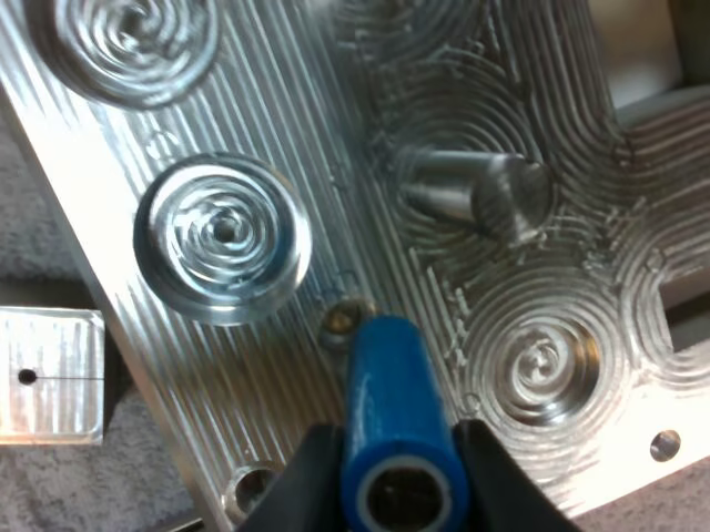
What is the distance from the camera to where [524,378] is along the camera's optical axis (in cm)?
18.4

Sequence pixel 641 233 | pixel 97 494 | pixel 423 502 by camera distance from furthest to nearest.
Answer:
pixel 97 494, pixel 641 233, pixel 423 502

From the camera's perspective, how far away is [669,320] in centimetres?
19.7

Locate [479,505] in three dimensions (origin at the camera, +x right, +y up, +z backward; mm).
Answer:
(14, -28, -83)

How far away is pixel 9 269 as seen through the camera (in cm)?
20.2

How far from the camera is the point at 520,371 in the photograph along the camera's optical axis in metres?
0.183

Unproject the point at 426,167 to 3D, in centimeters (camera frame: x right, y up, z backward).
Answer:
(1.4, 2.5, -15.6)

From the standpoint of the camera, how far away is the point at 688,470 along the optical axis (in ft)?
0.898

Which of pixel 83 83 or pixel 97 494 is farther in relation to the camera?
pixel 97 494

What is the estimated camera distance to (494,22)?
16.1cm

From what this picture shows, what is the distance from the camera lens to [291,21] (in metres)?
0.151

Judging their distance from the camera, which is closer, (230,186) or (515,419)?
(230,186)

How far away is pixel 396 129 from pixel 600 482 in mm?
117

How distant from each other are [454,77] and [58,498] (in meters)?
0.179

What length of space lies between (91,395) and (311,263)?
0.248ft

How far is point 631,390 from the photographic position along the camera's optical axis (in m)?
0.191

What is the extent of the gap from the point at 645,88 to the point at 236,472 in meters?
0.155

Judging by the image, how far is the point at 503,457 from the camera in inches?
3.57

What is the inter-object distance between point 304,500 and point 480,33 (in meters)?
0.121

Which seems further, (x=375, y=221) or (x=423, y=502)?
(x=375, y=221)

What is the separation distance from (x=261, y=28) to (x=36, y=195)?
0.094 m

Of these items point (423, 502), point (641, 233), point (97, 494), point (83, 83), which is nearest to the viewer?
point (423, 502)

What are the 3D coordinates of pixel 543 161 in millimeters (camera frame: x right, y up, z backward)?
(45, 29, -170)
